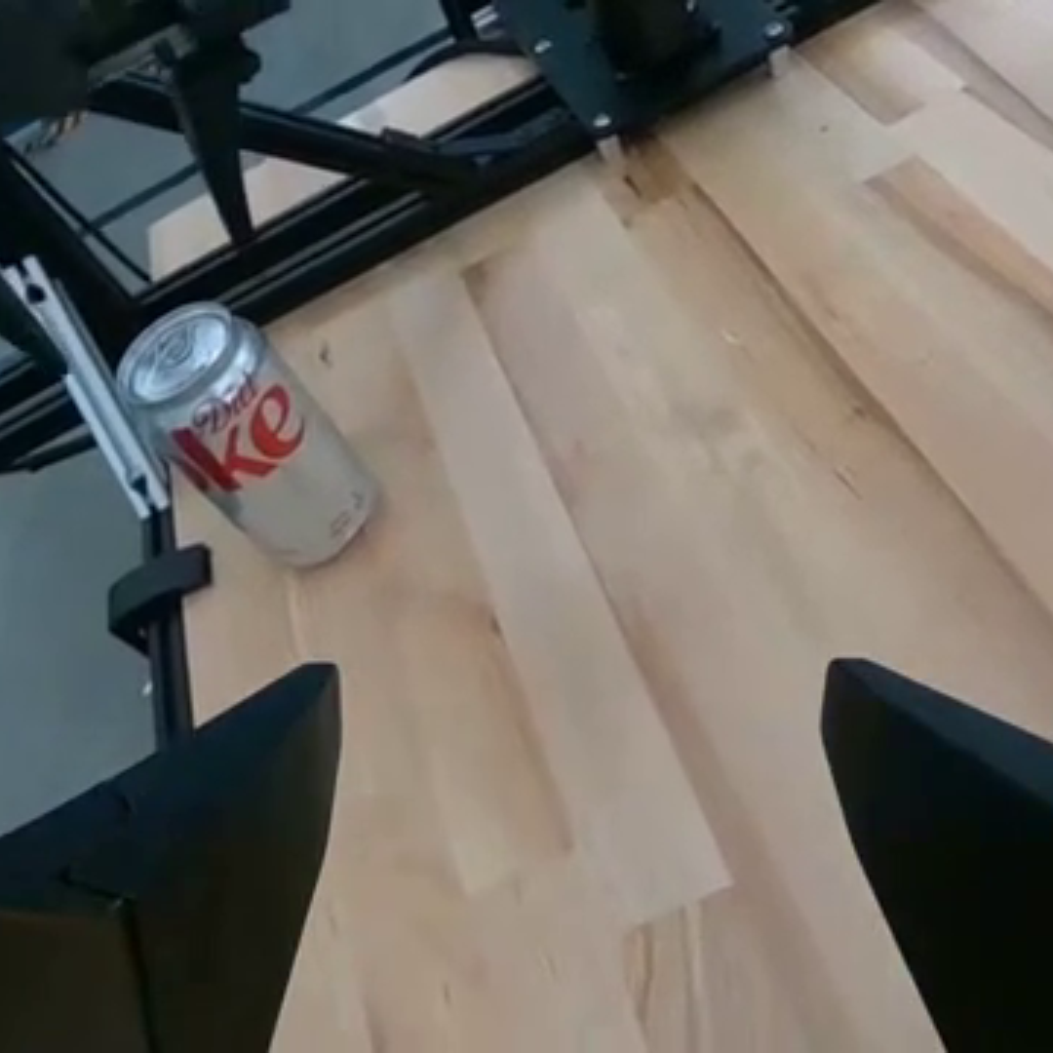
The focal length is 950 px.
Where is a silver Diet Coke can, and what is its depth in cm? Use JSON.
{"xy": [235, 422], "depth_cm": 38.2}
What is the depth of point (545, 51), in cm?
59.0
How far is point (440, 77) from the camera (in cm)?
66.9
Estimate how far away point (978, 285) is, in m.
0.412
